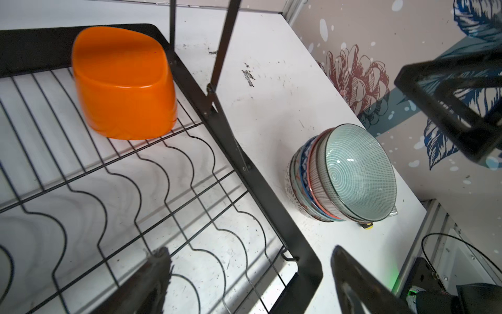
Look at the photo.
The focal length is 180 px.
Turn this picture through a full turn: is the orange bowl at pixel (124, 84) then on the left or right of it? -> left
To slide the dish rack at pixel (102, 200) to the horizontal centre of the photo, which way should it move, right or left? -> right
